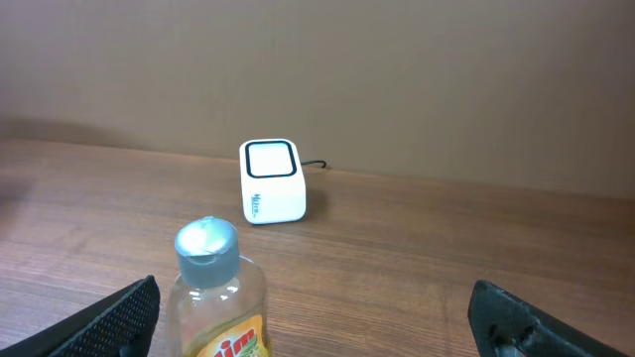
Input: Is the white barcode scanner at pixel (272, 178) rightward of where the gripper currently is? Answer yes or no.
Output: no
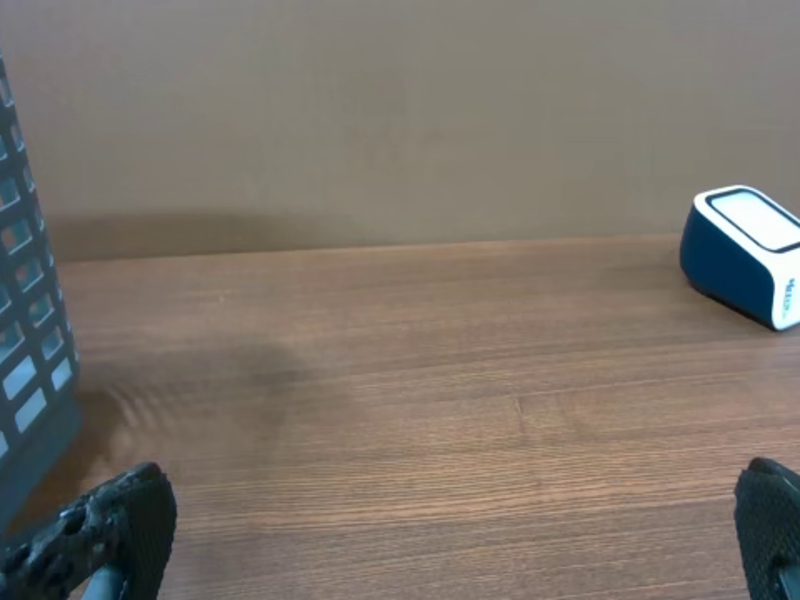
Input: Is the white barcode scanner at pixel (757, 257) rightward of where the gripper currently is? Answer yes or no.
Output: yes
